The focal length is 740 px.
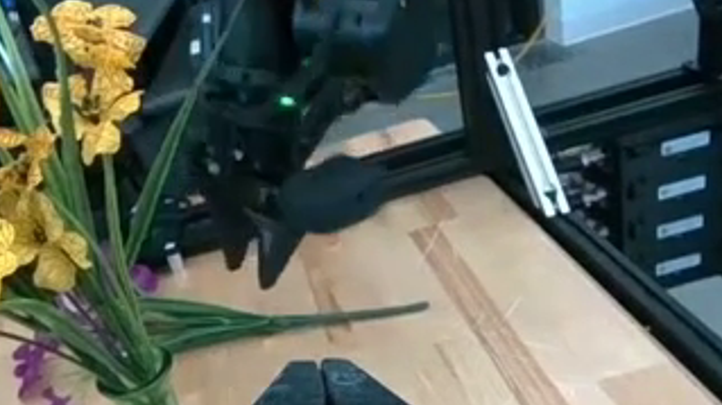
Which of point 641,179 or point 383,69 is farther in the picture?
point 641,179

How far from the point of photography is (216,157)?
1.472ft

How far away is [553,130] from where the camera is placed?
774mm

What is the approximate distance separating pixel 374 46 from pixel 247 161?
0.339ft

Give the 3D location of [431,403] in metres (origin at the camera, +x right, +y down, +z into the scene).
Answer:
(0.043, 0.127, 0.462)

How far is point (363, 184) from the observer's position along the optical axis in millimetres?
458

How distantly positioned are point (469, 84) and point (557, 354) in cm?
30.7

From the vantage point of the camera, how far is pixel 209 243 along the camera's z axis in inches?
27.49

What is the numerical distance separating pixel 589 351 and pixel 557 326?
0.032 metres

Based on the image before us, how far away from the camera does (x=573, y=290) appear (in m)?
0.549

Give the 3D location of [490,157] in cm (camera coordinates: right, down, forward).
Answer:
(11.8, -4.1, 73.4)

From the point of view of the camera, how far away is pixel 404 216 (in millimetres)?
702

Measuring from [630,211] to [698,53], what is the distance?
0.564 feet

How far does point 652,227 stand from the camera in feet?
2.627

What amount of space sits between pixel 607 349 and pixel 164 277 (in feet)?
1.266

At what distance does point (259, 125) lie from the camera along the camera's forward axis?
1.485 feet

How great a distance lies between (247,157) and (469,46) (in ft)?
1.023

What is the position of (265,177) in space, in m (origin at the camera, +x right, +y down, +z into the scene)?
(-0.062, -0.016, 0.467)

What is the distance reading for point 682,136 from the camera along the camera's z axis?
77.0 cm
